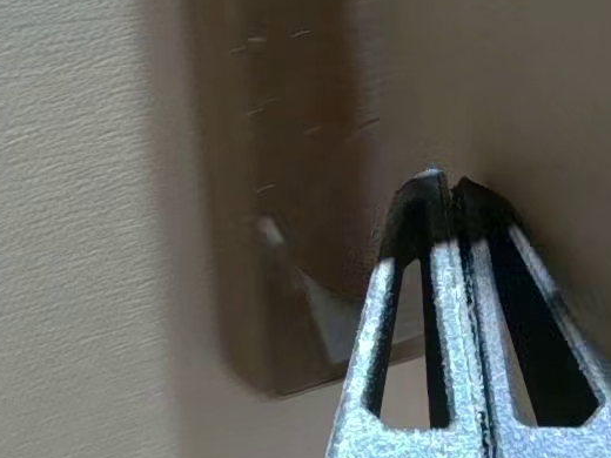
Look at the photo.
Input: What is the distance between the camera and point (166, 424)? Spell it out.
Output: Nineteen centimetres
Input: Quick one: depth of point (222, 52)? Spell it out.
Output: Fifteen centimetres
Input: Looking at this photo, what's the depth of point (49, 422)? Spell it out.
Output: Eighteen centimetres
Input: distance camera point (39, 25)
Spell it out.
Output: Fourteen centimetres
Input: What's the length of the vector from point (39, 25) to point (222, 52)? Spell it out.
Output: Three centimetres
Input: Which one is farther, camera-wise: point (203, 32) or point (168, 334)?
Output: Point (168, 334)
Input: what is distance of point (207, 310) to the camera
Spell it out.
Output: Eighteen centimetres
